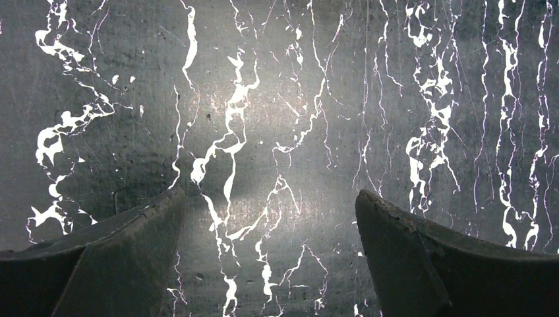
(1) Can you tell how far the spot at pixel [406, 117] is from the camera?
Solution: 29.1cm
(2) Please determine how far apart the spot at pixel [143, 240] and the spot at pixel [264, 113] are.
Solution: 16.6cm
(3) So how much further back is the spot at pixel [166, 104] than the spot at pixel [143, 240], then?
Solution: 12.3cm
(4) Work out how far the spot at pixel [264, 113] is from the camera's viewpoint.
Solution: 24.7cm
